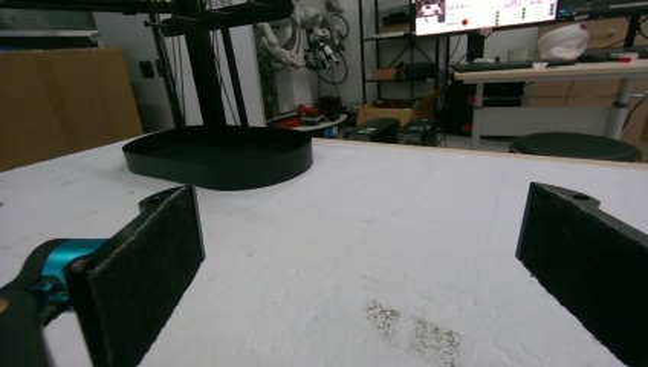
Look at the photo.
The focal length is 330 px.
At what distance from the camera does the spot at (168, 123) appear?
(A) 1.28 meters
(B) 2.23 meters
(C) 3.91 meters

(B)

At what distance from the camera does the spot at (202, 81) appear?
(A) 0.73 meters
(B) 1.48 meters
(C) 3.01 meters

(B)

At what distance from the camera does the spot at (107, 109) appear?
(A) 1.05 meters
(B) 1.84 meters

(B)

At what distance from the camera does the spot at (483, 208) appear?
(A) 0.19 meters
(B) 0.28 meters
(C) 0.39 meters

(B)

